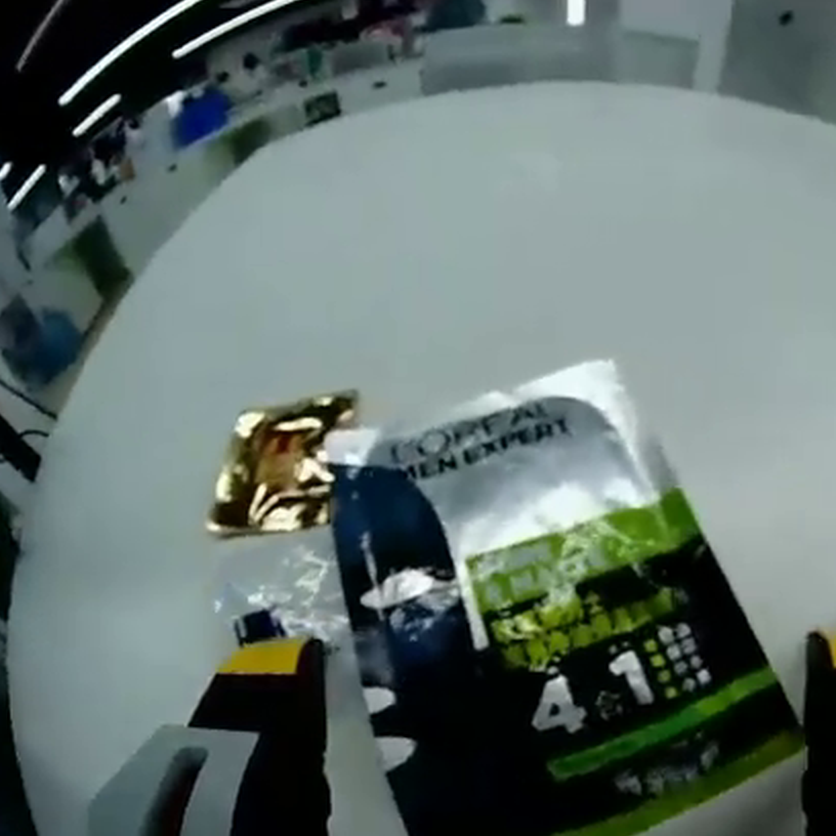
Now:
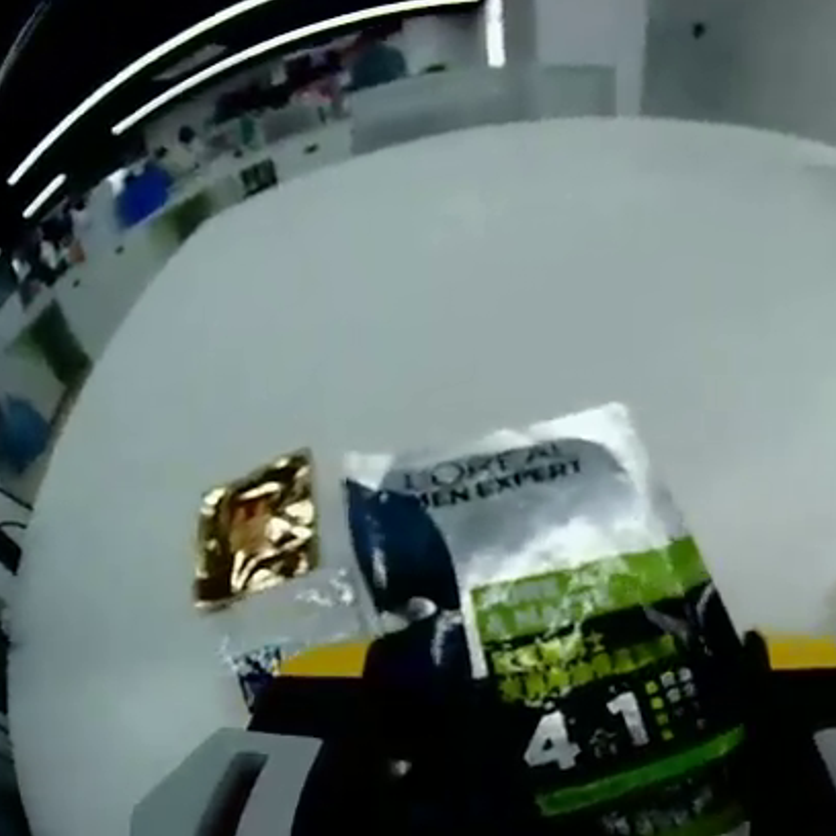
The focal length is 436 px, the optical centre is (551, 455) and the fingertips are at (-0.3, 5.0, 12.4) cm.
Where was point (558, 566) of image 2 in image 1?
[551, 530]
